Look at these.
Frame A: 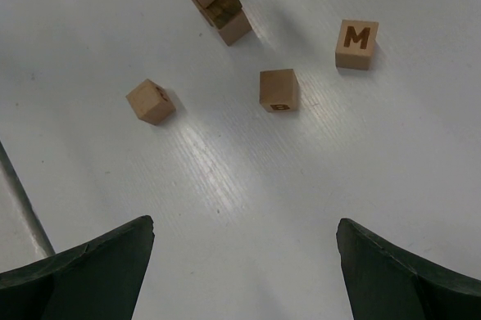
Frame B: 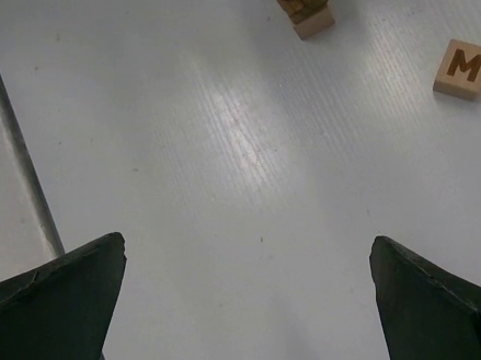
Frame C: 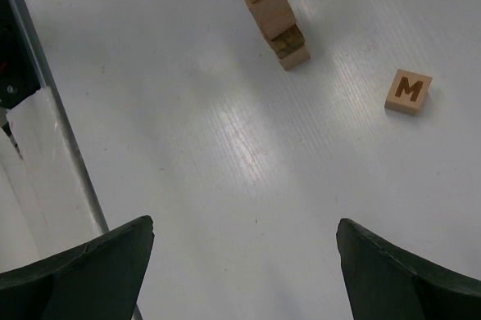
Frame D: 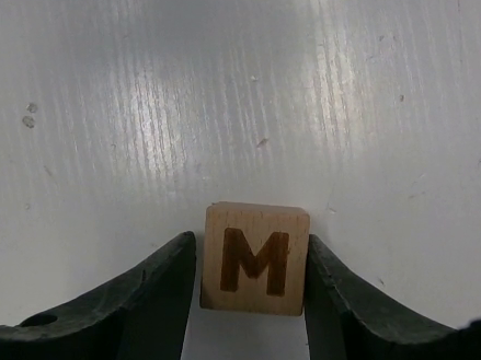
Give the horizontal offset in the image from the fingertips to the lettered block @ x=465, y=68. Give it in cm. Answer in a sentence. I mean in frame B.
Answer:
I need to move sideways to line up with the lettered block @ x=465, y=68, and the move is 13.8 centimeters right.
